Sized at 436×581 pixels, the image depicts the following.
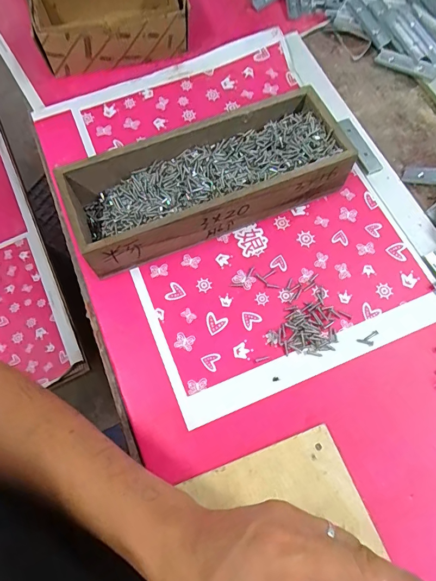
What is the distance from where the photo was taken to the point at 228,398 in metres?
0.361

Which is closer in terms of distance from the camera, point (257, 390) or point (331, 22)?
point (257, 390)

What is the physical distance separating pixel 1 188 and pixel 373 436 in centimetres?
93.4

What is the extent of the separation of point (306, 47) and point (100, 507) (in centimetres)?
57.0

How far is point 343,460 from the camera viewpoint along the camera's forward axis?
1.114 feet

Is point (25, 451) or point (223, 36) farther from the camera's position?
point (223, 36)

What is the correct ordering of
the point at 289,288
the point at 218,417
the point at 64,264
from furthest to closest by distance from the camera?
1. the point at 64,264
2. the point at 289,288
3. the point at 218,417

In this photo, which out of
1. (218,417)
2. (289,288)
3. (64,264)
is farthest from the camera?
(64,264)

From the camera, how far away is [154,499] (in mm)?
255

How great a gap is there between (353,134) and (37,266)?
1.817ft

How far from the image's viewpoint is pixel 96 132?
1.554ft

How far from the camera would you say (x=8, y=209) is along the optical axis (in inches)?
38.07

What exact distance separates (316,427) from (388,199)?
26.4 cm

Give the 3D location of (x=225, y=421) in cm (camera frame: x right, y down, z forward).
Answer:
(0.7, 11.8, 35.3)

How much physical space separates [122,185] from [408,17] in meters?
0.430

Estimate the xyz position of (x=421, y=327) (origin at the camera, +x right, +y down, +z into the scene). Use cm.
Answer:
(19.8, 3.6, 38.3)

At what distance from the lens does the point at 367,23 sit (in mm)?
518

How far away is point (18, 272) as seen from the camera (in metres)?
0.707

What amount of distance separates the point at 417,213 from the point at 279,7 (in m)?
0.359

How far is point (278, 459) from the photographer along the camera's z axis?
0.335 metres

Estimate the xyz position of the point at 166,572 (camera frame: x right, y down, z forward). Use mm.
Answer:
(-29, 161, 224)

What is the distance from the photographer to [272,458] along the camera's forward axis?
0.335m

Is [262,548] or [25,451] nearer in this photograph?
[262,548]
